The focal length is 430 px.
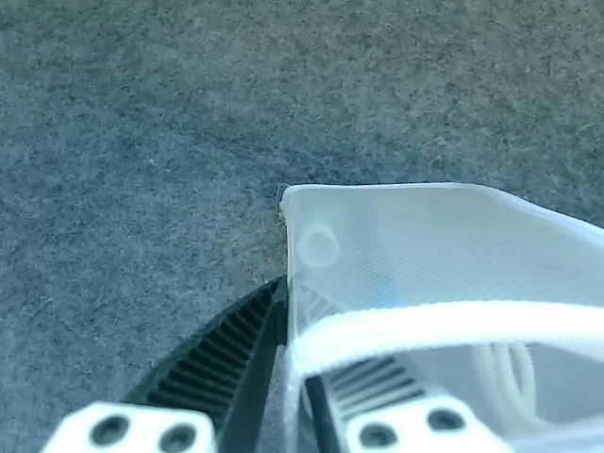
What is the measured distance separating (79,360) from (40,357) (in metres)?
0.025

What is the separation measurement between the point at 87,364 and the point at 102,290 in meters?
0.046

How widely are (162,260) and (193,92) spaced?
0.123m

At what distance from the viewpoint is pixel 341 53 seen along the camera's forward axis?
0.313 m

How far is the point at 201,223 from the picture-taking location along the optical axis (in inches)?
11.24

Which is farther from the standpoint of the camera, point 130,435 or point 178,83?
point 178,83

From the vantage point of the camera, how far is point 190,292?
0.276 m

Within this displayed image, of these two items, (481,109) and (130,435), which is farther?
(481,109)

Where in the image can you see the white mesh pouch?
(424, 255)

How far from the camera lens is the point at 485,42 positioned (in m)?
0.316

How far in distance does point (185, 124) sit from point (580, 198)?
0.909ft

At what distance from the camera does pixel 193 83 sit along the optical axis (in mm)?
307

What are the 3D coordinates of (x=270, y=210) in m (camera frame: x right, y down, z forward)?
(-0.023, -0.013, 0.288)

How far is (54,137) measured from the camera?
0.297 meters

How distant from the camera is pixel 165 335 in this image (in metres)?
0.270

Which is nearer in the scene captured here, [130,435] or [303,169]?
[130,435]

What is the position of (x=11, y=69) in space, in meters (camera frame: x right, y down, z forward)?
(-0.212, -0.117, 0.308)

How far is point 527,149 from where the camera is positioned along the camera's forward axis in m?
0.298
